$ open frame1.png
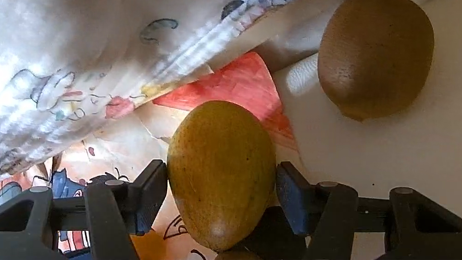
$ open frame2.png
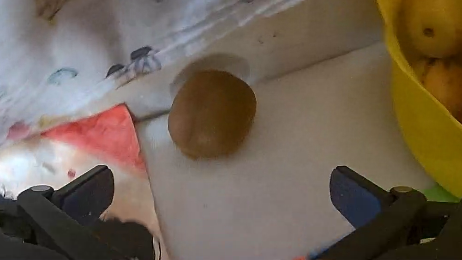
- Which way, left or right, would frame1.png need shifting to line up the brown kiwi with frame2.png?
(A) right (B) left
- B
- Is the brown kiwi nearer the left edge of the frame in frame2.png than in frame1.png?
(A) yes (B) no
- A
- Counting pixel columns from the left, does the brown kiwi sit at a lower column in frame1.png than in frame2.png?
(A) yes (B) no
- B
